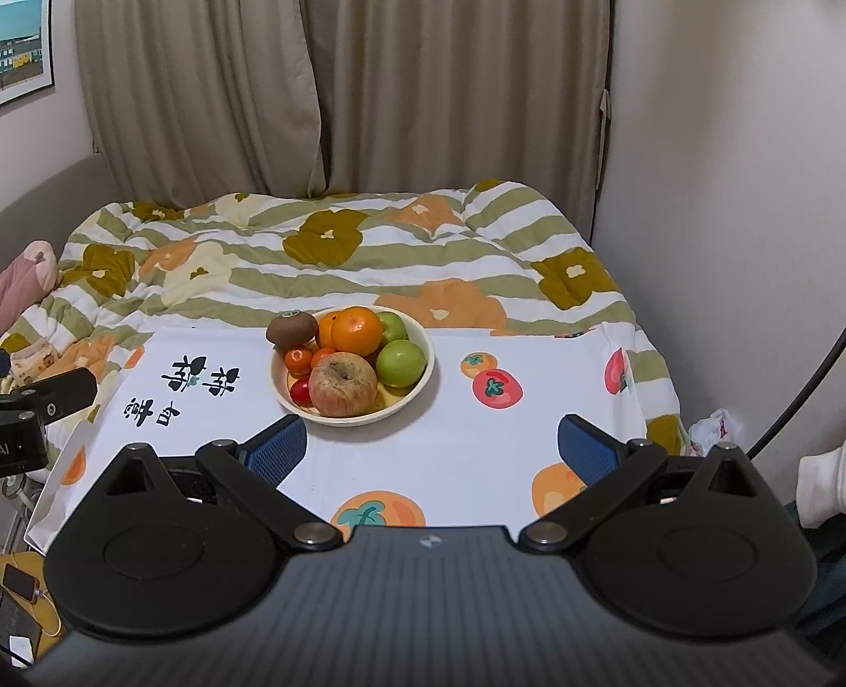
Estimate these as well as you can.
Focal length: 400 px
Operator: If the brown kiwi were pushed directly away from the centre of the photo, which way would it move in the image, left or right?
Robot: Left
Operator: If this photo were printed and then turned round through a half circle, which side would the brown kiwi be on, right or left?
Robot: Right
